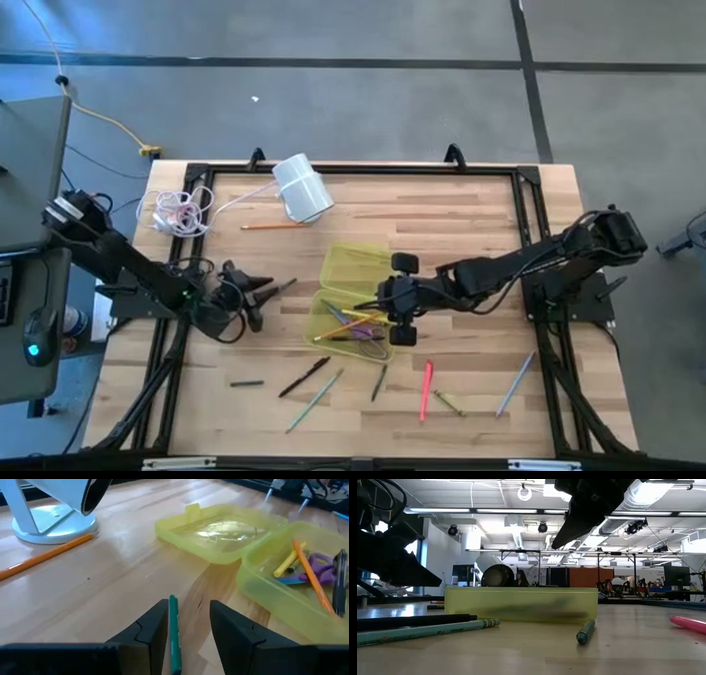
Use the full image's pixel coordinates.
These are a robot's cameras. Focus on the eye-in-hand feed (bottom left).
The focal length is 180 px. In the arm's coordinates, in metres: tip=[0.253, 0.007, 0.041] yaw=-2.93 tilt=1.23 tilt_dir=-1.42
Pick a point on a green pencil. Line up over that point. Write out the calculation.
Green pencil: at (174, 636)
Going straight down, the gripper lands at: (178, 648)
Gap right in the image: about -0.003 m
Gap up in the image: about 0.010 m
Image right, in the arm's axes = (cos(yaw), sin(yaw)) = (cos(-2.93), sin(-2.93)) = (-0.978, -0.210)
Image up, in the arm's axes = (-sin(yaw), cos(yaw)) = (0.210, -0.978)
Move = gap right * image right + gap up * image up = -0.003 * (-0.978, -0.210) + 0.010 * (0.210, -0.978) = (0.005, -0.009) m
Target = tip + move = (0.253, 0.007) + (0.005, -0.009) = (0.258, -0.002) m
Distance to move = sqrt(0.005^2 + (-0.009)^2) = 0.010 m
Lined up to begin with (within 0.02 m)? 0.010 < 0.02, so yes
